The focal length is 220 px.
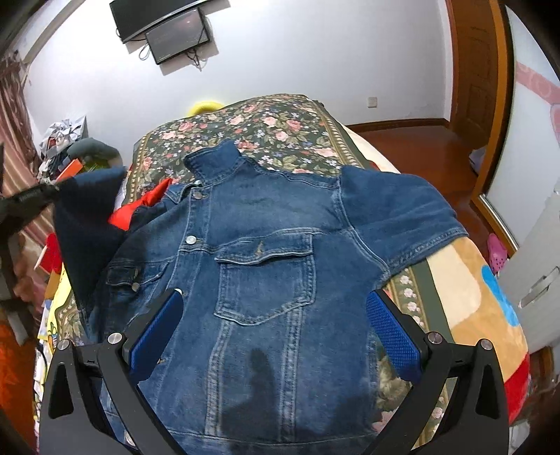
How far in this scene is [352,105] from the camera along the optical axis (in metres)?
1.381

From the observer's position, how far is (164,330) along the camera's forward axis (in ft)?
0.267

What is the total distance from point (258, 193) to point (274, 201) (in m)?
0.039

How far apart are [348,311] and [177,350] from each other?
0.176 meters

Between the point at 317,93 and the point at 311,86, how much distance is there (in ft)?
0.249

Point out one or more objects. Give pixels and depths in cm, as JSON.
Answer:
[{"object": "floral bedspread", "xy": [280, 123], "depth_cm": 58.2}]

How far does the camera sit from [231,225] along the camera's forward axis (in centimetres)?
34.4

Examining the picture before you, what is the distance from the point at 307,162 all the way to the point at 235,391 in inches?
16.70

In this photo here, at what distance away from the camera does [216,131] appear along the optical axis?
683 mm

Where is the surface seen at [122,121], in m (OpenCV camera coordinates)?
(-1.192, -0.869, 1.229)

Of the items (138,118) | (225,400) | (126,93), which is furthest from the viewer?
(138,118)

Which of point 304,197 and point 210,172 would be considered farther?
point 210,172

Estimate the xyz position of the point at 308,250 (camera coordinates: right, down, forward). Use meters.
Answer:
(0.045, 0.023, 0.276)

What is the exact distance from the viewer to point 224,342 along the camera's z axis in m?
0.177

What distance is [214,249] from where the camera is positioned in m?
0.318

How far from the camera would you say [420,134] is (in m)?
1.390

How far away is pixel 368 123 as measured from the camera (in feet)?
4.885

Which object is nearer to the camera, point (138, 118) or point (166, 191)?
point (166, 191)
